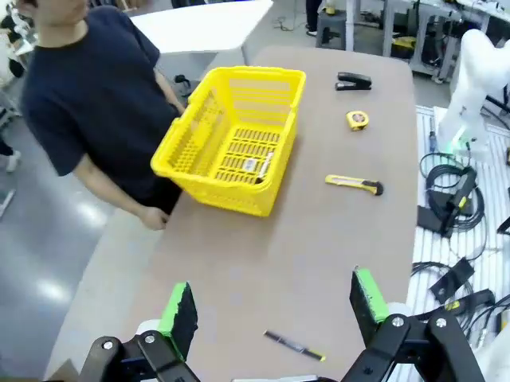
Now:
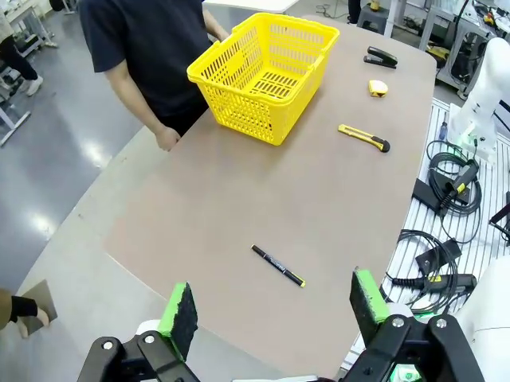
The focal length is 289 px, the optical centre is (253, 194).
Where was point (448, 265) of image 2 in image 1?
[463, 287]
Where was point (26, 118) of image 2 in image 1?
[13, 196]
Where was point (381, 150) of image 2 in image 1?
[375, 193]
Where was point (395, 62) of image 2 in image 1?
[369, 83]
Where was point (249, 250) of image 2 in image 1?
[262, 335]
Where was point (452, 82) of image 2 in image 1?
[424, 69]
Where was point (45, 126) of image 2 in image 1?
[32, 203]
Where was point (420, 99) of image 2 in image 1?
[403, 118]
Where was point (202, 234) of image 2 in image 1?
[211, 328]
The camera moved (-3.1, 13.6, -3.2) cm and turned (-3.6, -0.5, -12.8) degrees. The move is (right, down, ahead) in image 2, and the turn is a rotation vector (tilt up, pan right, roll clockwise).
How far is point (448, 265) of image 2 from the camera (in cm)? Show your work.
Same point in image 1: (463, 287)
Lens distortion: too large to triangulate
Depth by eye ≈ 65.1 cm
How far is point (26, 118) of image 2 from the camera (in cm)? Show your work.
Same point in image 1: (13, 196)
Lens distortion: too large to triangulate
Depth by eye ≈ 229.7 cm
